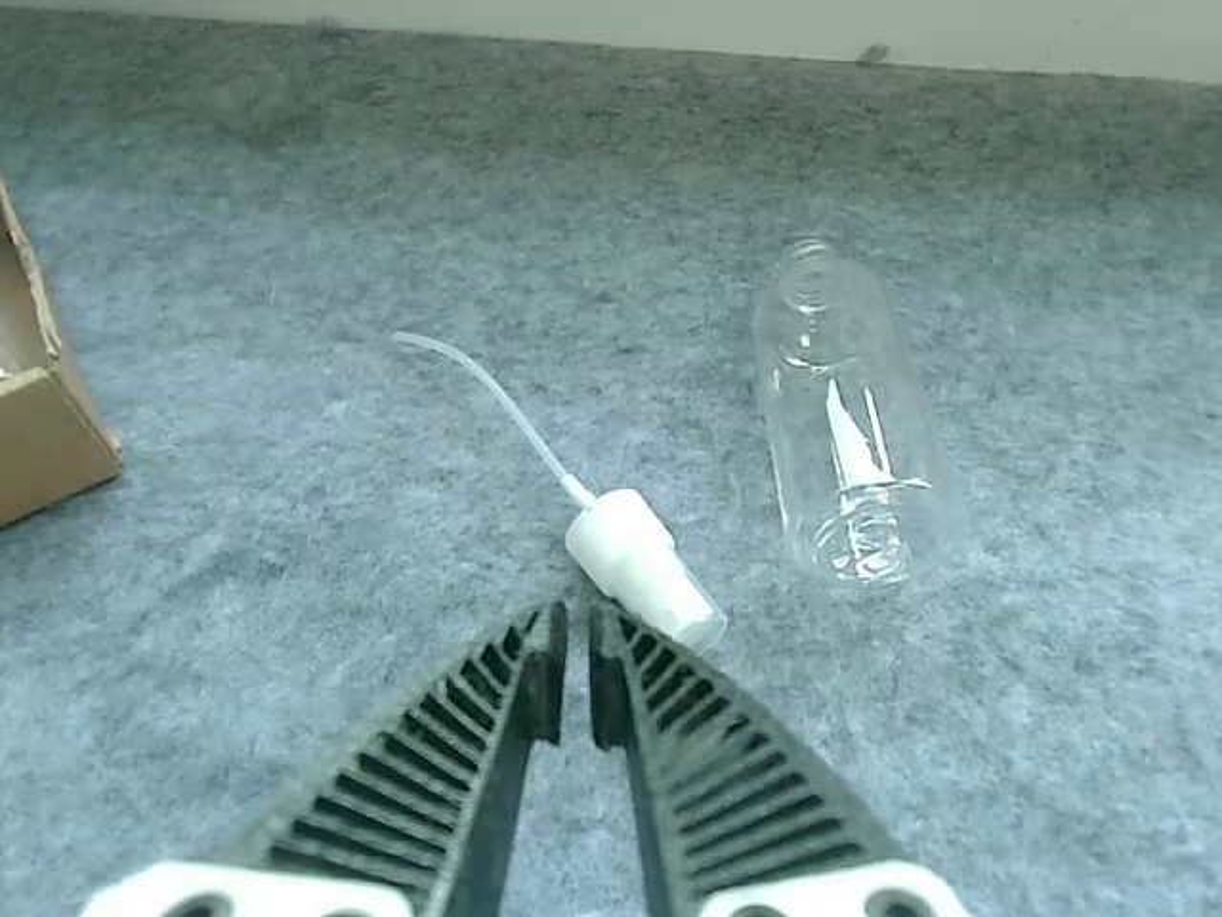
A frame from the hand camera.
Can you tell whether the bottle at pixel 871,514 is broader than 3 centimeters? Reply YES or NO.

YES

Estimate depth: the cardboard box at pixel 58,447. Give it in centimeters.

About 22.8 centimeters.

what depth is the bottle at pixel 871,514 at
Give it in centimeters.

I'd say 23.2 centimeters.

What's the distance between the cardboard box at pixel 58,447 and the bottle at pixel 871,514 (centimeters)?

Roughly 21.7 centimeters.

